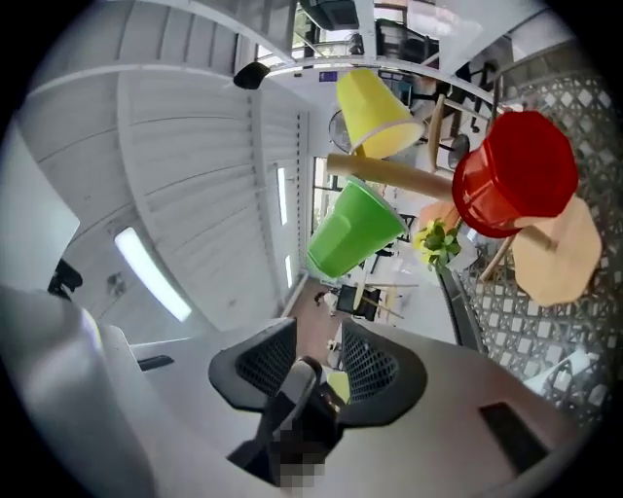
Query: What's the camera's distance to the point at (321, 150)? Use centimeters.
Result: 345.1 cm.
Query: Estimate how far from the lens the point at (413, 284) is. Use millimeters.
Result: 1823 mm.
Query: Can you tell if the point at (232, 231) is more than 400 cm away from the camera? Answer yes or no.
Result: No.
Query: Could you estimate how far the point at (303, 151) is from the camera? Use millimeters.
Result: 3535 mm.
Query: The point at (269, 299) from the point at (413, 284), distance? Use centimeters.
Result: 375.4 cm.
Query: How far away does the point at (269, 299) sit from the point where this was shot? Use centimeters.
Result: 411.4 cm.
